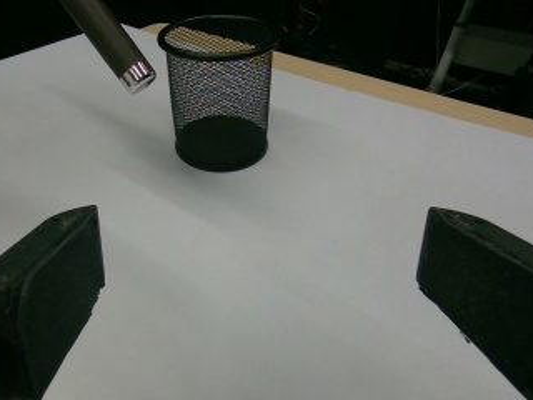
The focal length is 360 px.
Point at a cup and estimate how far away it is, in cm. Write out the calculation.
Location: (219, 92)
Endpoints: (170, 93), (268, 93)
Span in the image = 268 - 170 = 98 px
Actual span ~ 7.4 cm
Distance from the camera = focal length * actual span / span in the image = 360 * 7.4 / 98 = 27.2 cm
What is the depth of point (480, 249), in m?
0.074
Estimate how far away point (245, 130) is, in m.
0.284
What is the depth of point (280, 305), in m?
0.209
